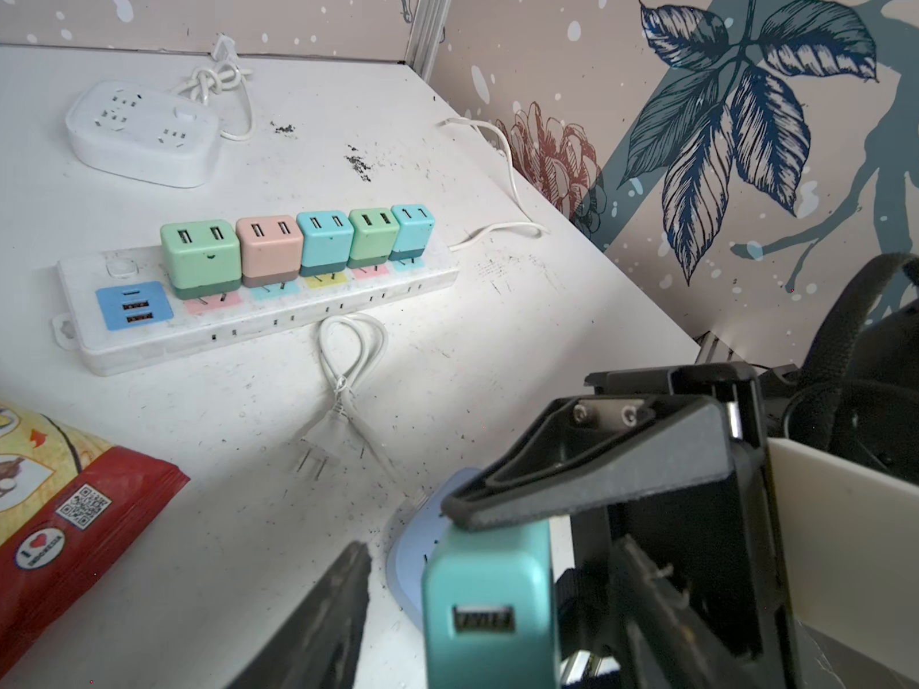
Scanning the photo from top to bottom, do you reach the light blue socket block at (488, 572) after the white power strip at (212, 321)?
yes
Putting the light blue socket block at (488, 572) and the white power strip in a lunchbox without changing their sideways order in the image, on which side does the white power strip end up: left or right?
left
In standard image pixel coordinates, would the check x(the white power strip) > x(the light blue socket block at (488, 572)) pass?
no
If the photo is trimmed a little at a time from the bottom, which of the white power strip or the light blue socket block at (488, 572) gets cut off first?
the light blue socket block
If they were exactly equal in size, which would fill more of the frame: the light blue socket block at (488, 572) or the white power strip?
the light blue socket block
